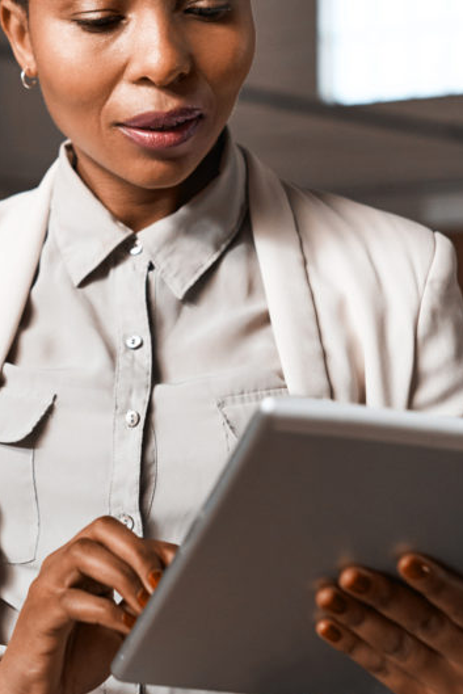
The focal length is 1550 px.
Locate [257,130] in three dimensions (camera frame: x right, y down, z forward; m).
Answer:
(0.14, -1.11, 7.95)

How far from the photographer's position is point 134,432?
1042mm

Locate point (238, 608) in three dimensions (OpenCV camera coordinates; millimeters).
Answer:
(3, 140, 845)

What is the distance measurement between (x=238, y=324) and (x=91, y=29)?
229 mm

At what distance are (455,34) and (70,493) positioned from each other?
6406 millimetres

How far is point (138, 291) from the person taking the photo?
1085mm

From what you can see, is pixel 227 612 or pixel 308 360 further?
pixel 308 360

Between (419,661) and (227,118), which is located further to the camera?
(227,118)

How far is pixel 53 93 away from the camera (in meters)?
1.04

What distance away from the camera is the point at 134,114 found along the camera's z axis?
3.31 ft

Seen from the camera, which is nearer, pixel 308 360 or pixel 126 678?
pixel 126 678

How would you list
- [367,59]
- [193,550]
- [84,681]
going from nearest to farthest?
[193,550] < [84,681] < [367,59]

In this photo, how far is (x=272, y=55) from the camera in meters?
7.53

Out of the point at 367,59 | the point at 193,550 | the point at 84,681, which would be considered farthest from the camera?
the point at 367,59

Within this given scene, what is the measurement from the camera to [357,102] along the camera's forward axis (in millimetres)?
7413

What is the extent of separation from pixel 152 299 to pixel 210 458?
12 centimetres

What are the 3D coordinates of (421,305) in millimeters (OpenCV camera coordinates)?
(131, -29, 1073)

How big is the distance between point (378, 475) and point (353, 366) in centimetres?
32

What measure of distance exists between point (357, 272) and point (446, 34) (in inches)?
247

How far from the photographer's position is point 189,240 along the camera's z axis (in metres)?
1.10

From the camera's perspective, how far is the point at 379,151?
7.67m

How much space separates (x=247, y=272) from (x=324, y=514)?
358 mm

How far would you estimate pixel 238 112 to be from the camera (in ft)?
25.6
